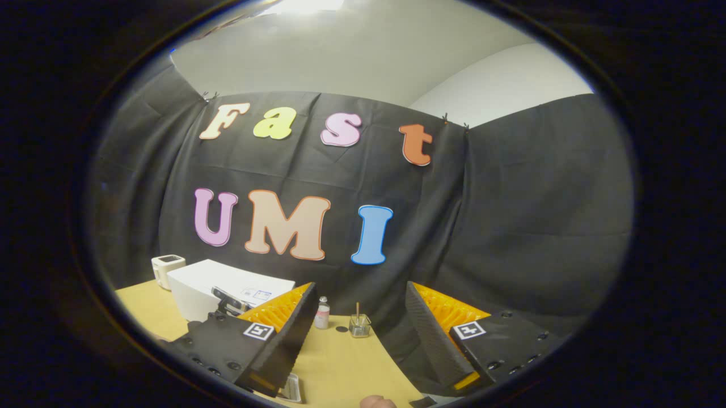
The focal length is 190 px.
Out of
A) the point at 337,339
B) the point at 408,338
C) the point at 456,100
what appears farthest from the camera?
the point at 456,100

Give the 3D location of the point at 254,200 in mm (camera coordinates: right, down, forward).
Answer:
(-471, -34, 686)

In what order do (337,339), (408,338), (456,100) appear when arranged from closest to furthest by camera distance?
(337,339), (408,338), (456,100)

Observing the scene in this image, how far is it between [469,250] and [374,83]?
2.094 m

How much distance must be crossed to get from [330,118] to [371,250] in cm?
76.7

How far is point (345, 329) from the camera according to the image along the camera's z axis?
2.123 feet

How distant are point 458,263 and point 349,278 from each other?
0.531 m

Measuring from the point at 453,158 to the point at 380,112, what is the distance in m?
0.494

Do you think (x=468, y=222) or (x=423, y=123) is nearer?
(x=468, y=222)

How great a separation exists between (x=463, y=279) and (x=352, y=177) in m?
0.749

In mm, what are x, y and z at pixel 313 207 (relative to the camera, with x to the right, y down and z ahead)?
(-209, -1, 746)

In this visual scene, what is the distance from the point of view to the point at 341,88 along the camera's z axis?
5.708 feet

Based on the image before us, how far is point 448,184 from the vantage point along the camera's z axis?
2.804 ft

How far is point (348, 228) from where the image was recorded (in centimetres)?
77.9

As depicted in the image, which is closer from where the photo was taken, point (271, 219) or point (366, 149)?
point (271, 219)

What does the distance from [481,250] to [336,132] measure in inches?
36.08

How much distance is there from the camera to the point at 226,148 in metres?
0.670

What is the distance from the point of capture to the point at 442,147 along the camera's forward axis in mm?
877

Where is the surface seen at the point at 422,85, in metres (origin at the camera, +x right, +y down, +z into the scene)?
(0.668, -1.576, 1.512)

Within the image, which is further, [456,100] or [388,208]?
[456,100]

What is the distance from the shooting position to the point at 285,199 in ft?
2.369

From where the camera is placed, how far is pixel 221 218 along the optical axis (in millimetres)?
641

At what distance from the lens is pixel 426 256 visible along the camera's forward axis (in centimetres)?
85.7
